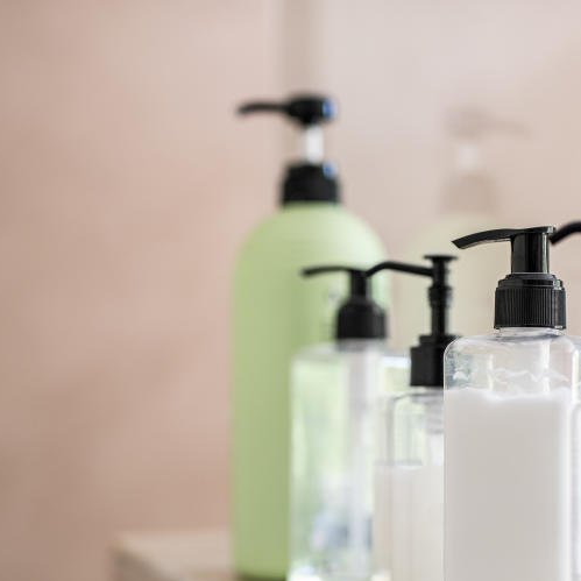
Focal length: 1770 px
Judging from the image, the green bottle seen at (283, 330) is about 10 inches long.
